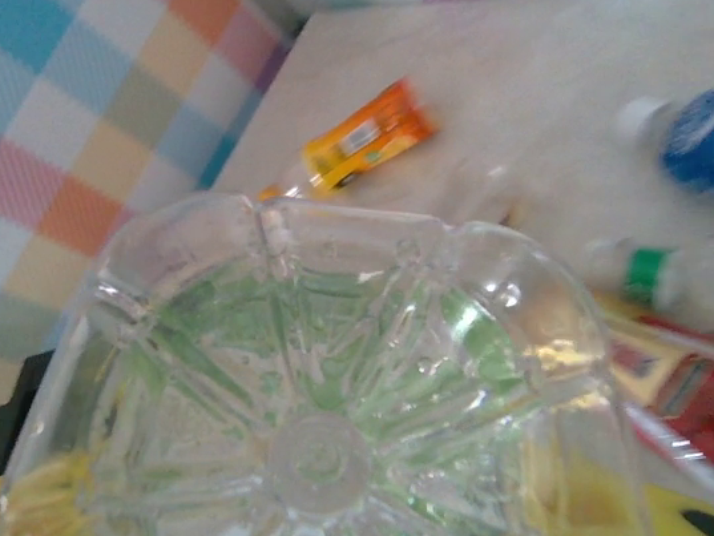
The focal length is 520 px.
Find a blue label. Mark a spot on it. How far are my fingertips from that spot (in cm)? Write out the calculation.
Where the fingertips would meet: pixel (298, 458), depth ≈ 9.3 cm
Blue label: pixel (690, 158), depth ≈ 31.3 cm
Forward = object depth - fingertip depth = 31.3 - 9.3 = 22.0 cm
Right of the fingertips ≈ 24.1 cm
Down from the fingertips ≈ -9.7 cm
Distance = sqrt(forward^2 + right^2 + down^2) = sqrt(22.0^2 + 24.1^2 + (-9.7)^2) = 34.0 cm
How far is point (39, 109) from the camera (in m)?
0.636
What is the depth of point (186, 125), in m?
0.766
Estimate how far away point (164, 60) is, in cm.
71.7
